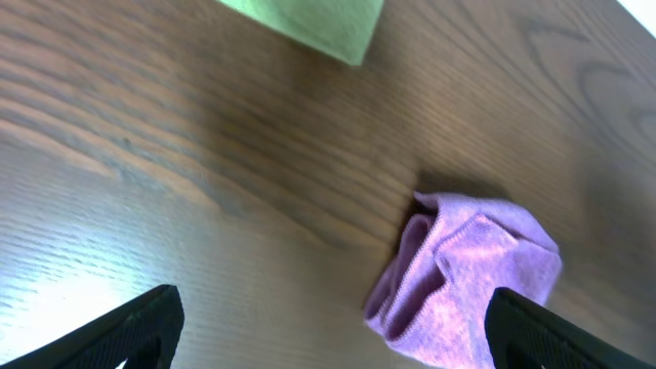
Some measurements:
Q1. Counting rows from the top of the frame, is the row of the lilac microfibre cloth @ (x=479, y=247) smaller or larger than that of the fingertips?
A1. Smaller.

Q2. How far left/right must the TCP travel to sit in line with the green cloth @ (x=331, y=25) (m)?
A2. Right 0.001 m.

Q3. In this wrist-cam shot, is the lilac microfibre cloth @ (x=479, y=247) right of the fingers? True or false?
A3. True.

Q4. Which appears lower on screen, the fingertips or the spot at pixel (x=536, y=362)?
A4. The spot at pixel (x=536, y=362).

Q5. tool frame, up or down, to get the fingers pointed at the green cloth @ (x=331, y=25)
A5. Up.

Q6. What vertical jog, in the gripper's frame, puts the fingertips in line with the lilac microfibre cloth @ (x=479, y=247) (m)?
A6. Down 0.072 m.

